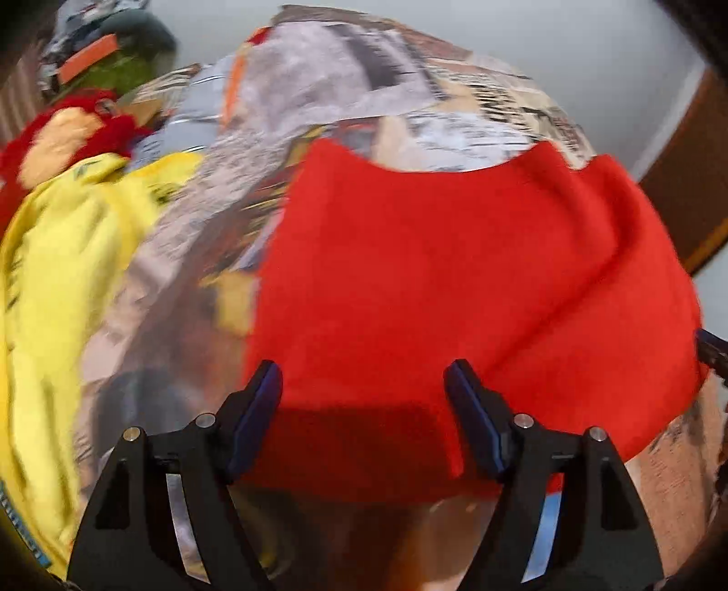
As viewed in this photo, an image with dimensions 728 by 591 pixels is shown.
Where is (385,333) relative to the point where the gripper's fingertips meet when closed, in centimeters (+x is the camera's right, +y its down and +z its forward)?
(1.0, -1.5, 0.4)

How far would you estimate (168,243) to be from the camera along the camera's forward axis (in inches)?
6.50

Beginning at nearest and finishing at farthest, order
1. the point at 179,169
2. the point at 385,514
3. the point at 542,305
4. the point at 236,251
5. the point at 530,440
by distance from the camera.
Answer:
the point at 530,440, the point at 385,514, the point at 542,305, the point at 236,251, the point at 179,169

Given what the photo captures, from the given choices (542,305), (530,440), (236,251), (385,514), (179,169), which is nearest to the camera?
(530,440)

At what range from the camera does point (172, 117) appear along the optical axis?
247 millimetres

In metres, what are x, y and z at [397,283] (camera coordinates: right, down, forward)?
(0.018, -0.005, 0.147)

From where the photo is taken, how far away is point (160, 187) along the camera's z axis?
20.3 centimetres

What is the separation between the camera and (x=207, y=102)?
0.259 metres

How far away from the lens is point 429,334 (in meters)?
0.134

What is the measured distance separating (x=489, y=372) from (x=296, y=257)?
0.388 ft

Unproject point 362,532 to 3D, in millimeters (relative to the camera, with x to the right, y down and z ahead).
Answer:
(-1, 111, 94)

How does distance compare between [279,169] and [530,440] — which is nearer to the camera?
[530,440]

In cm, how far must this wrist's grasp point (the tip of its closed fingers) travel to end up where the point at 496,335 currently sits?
7.0

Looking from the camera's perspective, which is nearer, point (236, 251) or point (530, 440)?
point (530, 440)

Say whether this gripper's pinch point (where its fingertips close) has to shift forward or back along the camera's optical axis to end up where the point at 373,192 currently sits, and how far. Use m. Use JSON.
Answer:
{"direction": "forward", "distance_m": 0.043}

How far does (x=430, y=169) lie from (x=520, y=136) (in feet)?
0.403

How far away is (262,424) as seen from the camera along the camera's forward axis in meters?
0.086

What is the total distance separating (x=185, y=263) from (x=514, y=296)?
0.205 meters

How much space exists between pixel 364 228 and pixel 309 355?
0.260 ft

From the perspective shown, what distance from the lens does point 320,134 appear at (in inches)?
10.15

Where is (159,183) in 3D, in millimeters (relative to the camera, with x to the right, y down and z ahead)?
(-204, -108, 207)

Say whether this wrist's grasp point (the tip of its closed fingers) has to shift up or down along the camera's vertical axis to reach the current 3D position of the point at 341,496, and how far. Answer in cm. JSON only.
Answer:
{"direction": "down", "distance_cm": 5.6}

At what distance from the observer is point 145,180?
20.5 centimetres

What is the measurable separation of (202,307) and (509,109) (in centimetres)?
47.8

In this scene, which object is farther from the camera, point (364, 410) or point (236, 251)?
point (236, 251)

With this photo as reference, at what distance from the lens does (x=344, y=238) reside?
15.8 cm

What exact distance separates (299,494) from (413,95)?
1.527ft
